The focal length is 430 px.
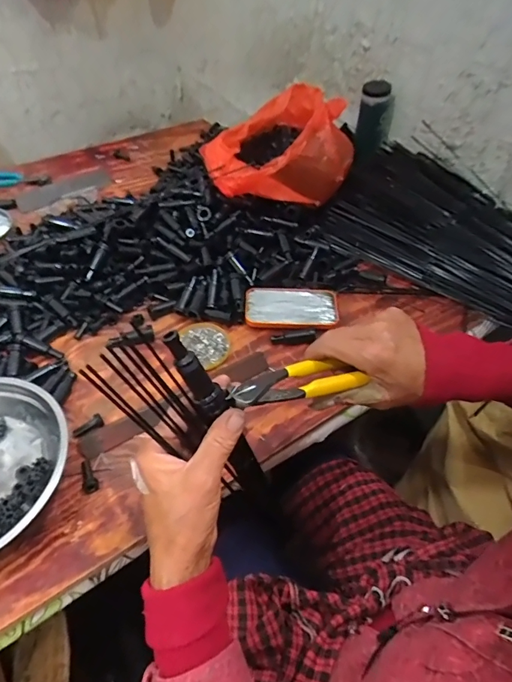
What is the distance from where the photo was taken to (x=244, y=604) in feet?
1.636

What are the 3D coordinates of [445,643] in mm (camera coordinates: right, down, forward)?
(107, 172, 245)

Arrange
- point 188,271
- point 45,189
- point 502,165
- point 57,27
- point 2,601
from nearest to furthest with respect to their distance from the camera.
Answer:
1. point 2,601
2. point 188,271
3. point 502,165
4. point 45,189
5. point 57,27

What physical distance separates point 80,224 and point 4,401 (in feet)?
1.177

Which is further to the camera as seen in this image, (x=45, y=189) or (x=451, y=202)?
(x=45, y=189)

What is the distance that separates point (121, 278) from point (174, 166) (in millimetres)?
429

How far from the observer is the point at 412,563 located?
21.61 inches

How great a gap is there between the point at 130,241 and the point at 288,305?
286mm

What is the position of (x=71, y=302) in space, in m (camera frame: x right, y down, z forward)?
(-0.288, -0.060, 0.675)

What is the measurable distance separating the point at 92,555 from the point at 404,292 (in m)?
0.599

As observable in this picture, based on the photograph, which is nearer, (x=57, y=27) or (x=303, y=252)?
(x=303, y=252)

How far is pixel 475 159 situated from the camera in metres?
0.848

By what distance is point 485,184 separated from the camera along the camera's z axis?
33.00 inches

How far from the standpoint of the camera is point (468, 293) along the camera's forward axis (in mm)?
728

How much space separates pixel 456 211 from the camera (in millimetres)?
795

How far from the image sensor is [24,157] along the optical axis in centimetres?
174.2

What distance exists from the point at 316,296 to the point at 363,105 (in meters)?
0.515

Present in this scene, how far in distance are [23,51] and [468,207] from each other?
1.668 meters

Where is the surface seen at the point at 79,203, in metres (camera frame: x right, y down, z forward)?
(-0.358, -0.279, 0.874)

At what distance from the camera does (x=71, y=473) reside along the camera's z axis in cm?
51.6

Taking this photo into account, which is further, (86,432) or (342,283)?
(342,283)

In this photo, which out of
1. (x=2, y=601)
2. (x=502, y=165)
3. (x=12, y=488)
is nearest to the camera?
(x=2, y=601)

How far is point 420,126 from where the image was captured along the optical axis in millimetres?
877
